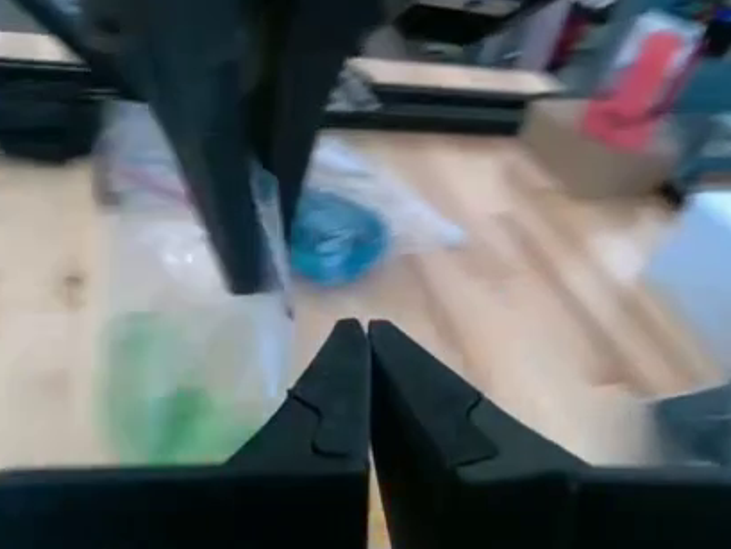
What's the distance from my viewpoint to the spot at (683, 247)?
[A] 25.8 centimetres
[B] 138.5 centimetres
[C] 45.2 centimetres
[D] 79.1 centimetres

C

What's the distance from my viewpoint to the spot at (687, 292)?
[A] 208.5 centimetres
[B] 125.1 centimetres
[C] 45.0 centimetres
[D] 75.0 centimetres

C

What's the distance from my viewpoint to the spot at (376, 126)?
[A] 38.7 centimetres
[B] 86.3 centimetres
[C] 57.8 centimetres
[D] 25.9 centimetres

C

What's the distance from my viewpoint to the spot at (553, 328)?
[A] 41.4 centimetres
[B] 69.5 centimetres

A

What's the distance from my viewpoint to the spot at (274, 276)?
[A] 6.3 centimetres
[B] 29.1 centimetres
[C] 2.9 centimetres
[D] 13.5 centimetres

D

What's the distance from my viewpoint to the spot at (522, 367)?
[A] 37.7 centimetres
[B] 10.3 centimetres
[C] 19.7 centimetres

A

